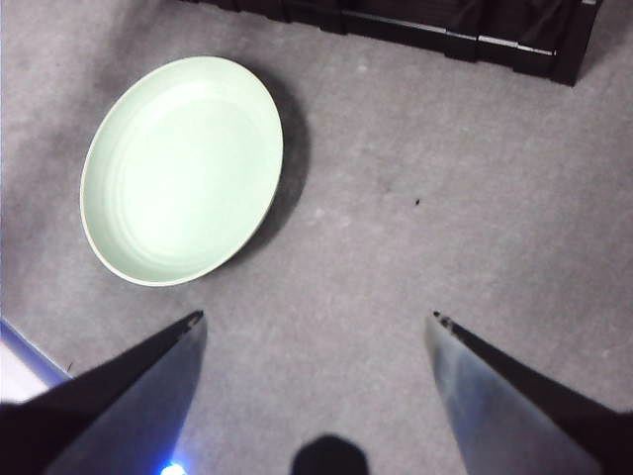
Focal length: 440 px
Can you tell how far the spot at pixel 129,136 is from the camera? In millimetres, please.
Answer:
417
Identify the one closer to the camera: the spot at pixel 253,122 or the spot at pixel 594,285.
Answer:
spot at pixel 594,285
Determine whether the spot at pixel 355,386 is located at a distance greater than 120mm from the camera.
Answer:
Yep
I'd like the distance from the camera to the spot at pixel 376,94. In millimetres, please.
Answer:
349
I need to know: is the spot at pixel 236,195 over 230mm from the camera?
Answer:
Yep
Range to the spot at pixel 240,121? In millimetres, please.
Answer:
385
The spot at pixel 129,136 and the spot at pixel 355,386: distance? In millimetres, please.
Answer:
303
